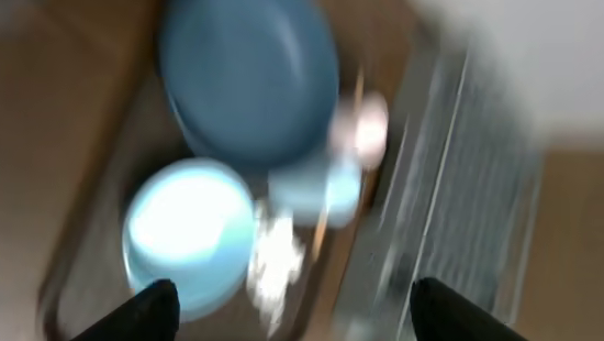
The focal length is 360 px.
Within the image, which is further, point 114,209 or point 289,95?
point 289,95

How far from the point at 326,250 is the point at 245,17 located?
1.003 feet

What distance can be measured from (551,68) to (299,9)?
61.3 cm

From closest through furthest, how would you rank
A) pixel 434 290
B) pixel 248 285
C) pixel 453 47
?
pixel 434 290 < pixel 248 285 < pixel 453 47

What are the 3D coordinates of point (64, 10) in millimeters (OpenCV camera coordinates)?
(-178, -120, 261)

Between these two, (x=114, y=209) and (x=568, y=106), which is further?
(x=568, y=106)

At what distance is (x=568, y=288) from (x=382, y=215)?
61.8 centimetres

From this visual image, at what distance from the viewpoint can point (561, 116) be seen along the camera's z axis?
0.894 meters

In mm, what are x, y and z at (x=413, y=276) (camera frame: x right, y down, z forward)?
(142, 135, 456)

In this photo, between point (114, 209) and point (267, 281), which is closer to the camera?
point (114, 209)

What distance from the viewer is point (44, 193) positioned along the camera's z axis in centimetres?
26.1

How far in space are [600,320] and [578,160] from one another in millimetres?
369

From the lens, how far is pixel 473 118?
2.005 feet

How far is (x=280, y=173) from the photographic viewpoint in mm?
384

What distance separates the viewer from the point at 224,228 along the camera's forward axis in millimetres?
350

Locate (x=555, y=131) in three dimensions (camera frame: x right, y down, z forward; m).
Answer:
(0.660, -0.102, 0.933)

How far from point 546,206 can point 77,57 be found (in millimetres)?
1014

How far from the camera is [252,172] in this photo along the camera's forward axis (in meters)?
0.371

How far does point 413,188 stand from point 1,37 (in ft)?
1.495

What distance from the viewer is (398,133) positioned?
1.772 feet

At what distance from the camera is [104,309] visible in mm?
296

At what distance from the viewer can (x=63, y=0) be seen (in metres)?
0.260

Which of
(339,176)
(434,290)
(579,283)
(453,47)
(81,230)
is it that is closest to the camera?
(434,290)
